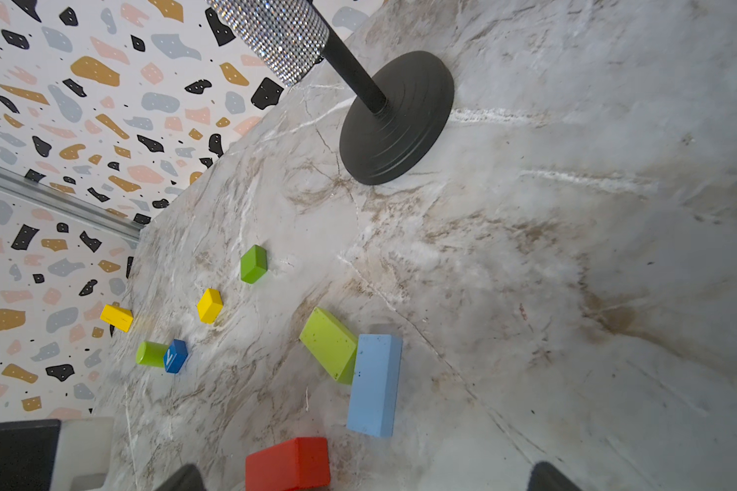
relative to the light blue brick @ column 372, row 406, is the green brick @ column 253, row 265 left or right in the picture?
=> left
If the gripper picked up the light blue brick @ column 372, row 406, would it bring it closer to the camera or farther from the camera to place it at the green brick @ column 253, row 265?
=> farther
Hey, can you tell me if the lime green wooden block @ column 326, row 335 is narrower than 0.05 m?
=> yep
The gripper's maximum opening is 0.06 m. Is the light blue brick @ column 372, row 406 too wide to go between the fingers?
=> nope
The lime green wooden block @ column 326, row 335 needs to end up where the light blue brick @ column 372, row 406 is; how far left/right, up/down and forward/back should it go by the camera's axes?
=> right: 0.035 m; down: 0.036 m; back: 0.045 m
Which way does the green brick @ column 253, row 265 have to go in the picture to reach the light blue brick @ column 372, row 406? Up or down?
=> down
